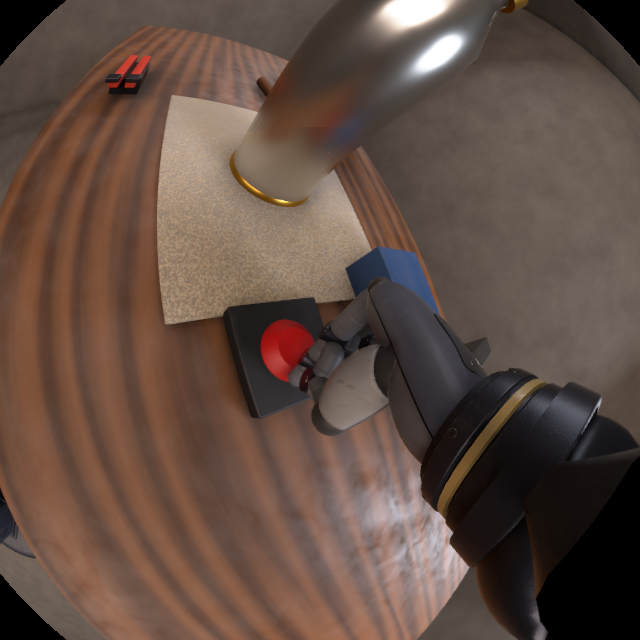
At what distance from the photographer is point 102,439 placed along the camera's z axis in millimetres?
102

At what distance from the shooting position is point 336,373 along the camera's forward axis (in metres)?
0.109

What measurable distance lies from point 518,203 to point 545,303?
61.1 centimetres

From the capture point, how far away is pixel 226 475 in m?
0.146

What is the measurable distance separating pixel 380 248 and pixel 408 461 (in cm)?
26.1

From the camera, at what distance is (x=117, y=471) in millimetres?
101

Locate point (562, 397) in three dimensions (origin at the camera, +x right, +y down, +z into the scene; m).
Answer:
(0.060, 0.019, 0.038)

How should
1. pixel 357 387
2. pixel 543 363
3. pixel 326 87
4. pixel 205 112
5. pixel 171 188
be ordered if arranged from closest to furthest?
1. pixel 357 387
2. pixel 326 87
3. pixel 171 188
4. pixel 205 112
5. pixel 543 363

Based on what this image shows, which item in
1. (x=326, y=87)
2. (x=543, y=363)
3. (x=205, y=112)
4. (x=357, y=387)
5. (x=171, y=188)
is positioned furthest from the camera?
(x=543, y=363)

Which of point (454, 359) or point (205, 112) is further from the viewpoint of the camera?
point (205, 112)

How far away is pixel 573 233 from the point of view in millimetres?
784

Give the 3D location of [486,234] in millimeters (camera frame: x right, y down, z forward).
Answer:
(1032, -530, 1218)

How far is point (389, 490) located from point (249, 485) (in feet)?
0.560

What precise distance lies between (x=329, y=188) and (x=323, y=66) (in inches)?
8.66

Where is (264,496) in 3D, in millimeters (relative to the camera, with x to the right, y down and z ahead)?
(-44, 139, 156)

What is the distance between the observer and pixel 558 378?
94.9cm

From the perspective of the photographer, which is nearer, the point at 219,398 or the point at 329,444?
the point at 219,398

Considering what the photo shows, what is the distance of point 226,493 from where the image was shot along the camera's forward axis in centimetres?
14.0

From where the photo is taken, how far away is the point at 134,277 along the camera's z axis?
0.149 metres

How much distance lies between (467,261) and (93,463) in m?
1.732

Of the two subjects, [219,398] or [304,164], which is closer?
[219,398]

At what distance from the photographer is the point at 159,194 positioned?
0.566 feet

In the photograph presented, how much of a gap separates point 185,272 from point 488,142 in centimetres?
183.7
